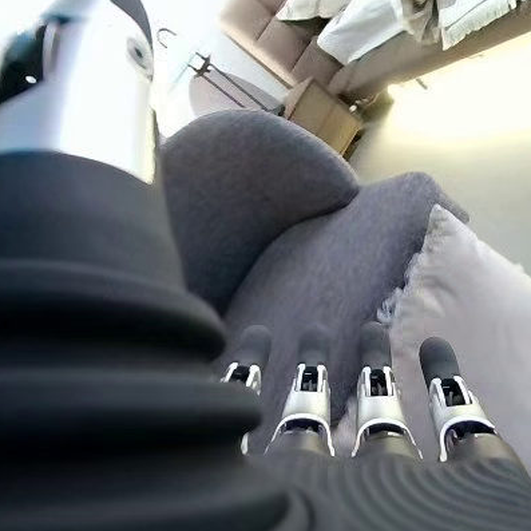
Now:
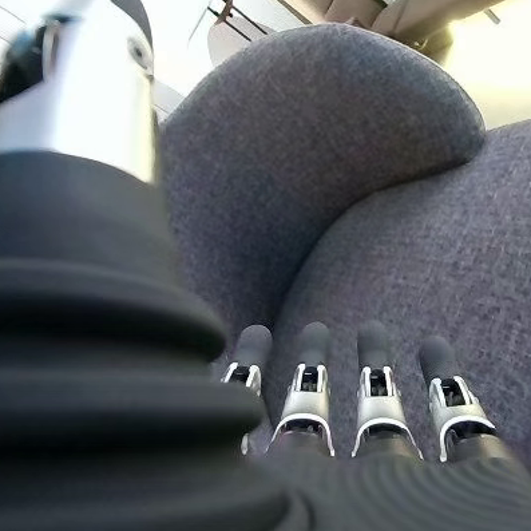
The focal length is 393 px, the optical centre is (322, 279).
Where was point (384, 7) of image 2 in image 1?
[340, 68]
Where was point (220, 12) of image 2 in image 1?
[198, 68]
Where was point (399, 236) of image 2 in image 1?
[299, 254]
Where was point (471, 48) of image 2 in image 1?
[405, 108]
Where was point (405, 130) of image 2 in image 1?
[305, 183]
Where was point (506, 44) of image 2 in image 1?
[428, 108]
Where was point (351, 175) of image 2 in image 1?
[276, 210]
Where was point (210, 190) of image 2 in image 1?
[173, 217]
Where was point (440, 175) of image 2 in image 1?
[330, 214]
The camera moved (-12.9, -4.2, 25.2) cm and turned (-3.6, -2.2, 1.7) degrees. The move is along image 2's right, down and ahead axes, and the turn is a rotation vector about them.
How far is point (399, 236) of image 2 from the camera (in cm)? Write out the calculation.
Same point in image 1: (299, 254)
Lens distortion: small
Corrected for the turn = (299, 254) rotated by (3.6, 2.2, -1.7) degrees = (313, 230)
Parallax in x = 313 - 399 = -86 px
Pixels from centre = 313 - 322 = -9 px
Depth = (focal length · move right - pixels from centre · move ahead) / parallax = (393 · (-12.9) - (-9) · 25.2) / (-86) = (-5069.7 - (-226.8)) / (-86) = -4842.9 / (-86) = 56.3 cm
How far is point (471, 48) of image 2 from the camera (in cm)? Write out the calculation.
Same point in image 1: (405, 108)
Lens distortion: small
Corrected for the turn = (405, 108) rotated by (3.6, 2.2, -1.7) degrees = (418, 73)
Parallax in x = 418 - 471 = -53 px
Pixels from centre = 418 - 322 = 96 px
Depth = (focal length · move right - pixels from centre · move ahead) / parallax = (393 · (-12.9) - 96 · 25.2) / (-53) = (-5069.7 - 2419.2) / (-53) = -7488.9 / (-53) = 141.3 cm
